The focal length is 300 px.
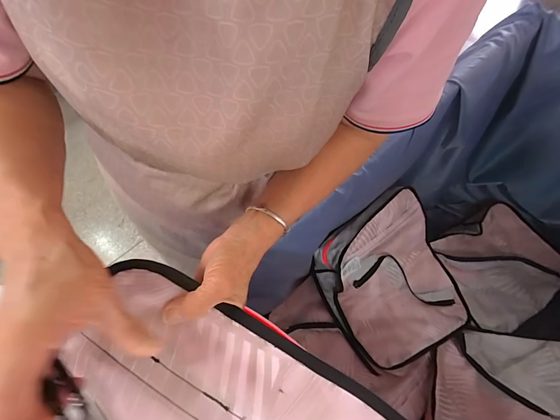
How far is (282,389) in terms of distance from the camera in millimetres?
256

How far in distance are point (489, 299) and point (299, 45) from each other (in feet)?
3.417

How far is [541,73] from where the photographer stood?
0.795 m

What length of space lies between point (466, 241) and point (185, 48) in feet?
3.855

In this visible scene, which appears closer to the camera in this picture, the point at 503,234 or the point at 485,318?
the point at 485,318

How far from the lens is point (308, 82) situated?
0.208 meters

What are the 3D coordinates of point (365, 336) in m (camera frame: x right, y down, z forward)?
(0.242, 0.355, 0.837)

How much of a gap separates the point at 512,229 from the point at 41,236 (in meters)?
1.336

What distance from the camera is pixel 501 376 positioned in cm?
78.8

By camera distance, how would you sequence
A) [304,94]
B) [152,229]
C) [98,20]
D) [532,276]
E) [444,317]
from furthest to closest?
1. [532,276]
2. [444,317]
3. [152,229]
4. [304,94]
5. [98,20]

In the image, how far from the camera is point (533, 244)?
1053 millimetres

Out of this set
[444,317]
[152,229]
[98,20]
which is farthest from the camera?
[444,317]

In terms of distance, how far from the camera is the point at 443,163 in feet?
2.812

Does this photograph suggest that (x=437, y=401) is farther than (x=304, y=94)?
Yes

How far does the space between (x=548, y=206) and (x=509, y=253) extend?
0.638ft

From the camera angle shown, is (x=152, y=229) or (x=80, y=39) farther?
(x=152, y=229)

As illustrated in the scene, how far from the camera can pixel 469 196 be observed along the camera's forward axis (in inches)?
45.87

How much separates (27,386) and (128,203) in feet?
1.089

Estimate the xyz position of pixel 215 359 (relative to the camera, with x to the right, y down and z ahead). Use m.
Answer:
(-0.056, 0.129, 0.257)

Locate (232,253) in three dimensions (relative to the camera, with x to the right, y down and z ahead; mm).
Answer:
(-46, 43, 288)

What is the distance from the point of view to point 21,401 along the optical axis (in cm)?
16.6

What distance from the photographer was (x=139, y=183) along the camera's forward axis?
1.199 feet

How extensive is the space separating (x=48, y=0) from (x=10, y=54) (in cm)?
14.5
